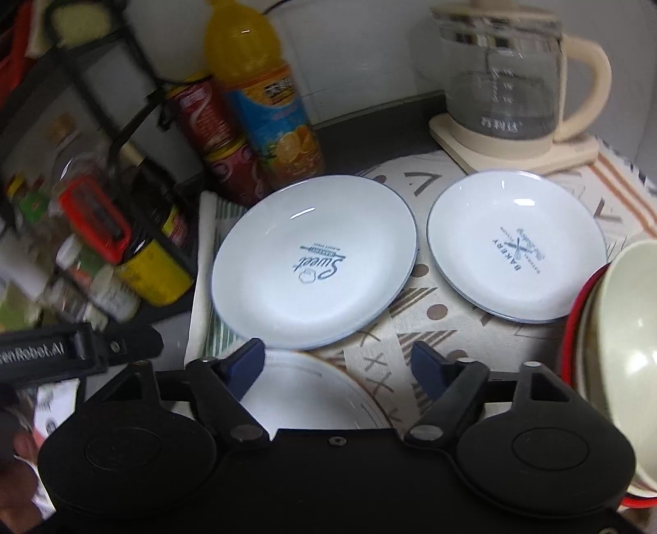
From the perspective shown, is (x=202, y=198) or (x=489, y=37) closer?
(x=489, y=37)

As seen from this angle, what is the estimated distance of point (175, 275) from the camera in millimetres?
285

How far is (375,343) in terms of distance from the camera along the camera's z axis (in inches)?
9.43

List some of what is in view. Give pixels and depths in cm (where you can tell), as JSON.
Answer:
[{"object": "orange juice bottle", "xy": [267, 99], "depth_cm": 27.6}, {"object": "glass kettle", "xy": [513, 82]}]

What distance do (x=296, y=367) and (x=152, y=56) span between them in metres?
0.394

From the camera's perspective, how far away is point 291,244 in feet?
1.065

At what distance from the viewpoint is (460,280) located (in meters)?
0.233

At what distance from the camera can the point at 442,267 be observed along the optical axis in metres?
0.228

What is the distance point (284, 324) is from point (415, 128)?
0.319 metres

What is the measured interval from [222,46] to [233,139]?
0.125m

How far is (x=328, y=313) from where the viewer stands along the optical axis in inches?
10.53

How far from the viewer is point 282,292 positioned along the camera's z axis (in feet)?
0.969

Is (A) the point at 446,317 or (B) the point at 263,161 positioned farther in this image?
(B) the point at 263,161

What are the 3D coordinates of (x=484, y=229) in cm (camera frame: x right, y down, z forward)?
(14.2, -4.0, 26.8)

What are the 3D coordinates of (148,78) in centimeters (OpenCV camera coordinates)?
(-23.1, -23.8, 26.7)

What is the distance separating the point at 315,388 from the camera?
0.211 m

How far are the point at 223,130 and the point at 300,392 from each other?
30.1 centimetres

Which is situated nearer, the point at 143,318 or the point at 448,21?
the point at 448,21
